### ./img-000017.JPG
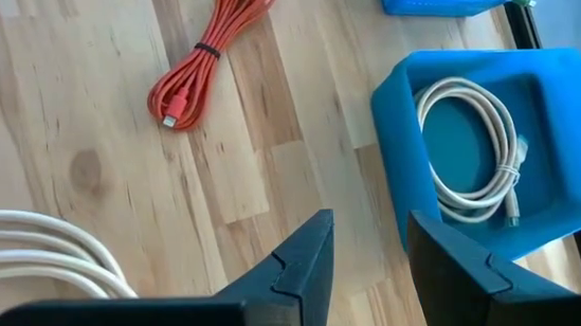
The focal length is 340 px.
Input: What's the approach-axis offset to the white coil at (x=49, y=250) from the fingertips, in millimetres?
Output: 75
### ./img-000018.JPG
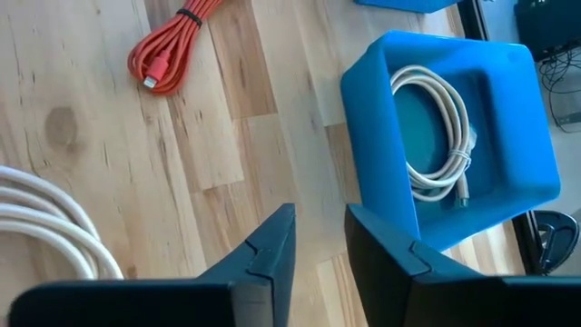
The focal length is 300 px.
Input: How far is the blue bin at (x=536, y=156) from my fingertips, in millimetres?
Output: 375
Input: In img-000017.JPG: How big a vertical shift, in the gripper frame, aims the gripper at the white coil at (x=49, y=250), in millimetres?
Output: down: 64
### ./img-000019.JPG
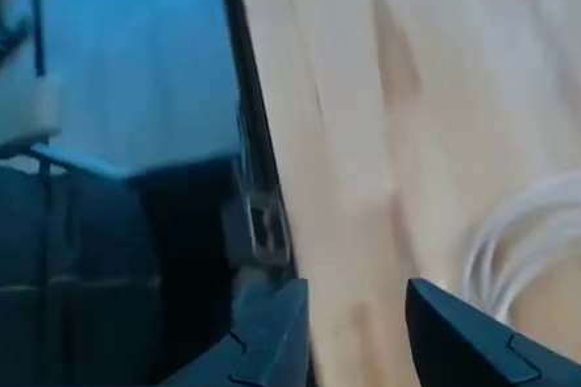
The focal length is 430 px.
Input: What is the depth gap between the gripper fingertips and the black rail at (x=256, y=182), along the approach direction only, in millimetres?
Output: 236
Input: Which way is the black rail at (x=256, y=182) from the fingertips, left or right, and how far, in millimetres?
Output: left: 65
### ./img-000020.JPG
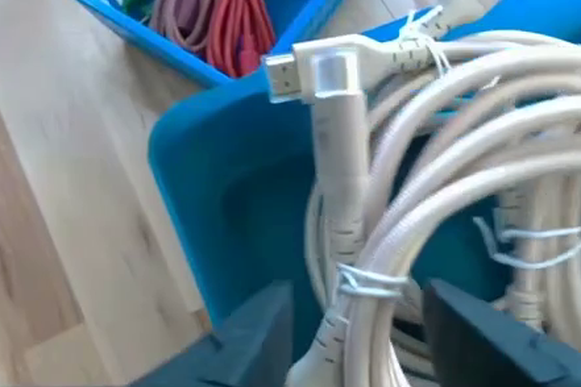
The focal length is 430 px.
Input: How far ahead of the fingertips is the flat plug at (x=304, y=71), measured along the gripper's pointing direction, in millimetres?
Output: 53
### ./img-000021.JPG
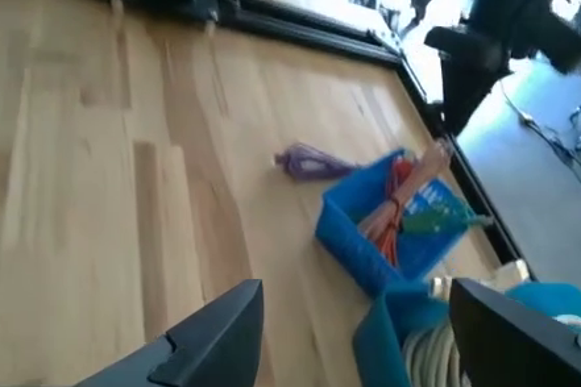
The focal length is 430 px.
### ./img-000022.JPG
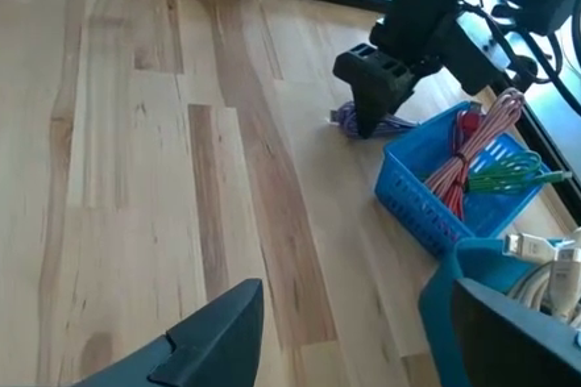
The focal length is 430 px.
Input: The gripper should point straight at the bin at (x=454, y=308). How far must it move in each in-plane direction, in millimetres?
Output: right: 21, down: 1
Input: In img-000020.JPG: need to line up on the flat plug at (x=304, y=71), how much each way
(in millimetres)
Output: left: 17, up: 52
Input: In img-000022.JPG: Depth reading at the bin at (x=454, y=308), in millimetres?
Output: 104
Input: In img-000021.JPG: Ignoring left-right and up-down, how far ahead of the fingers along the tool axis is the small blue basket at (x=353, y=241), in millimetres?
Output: 251
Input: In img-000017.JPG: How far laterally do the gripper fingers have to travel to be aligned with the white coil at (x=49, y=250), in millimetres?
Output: left: 185
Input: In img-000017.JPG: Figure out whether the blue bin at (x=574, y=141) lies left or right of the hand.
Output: right
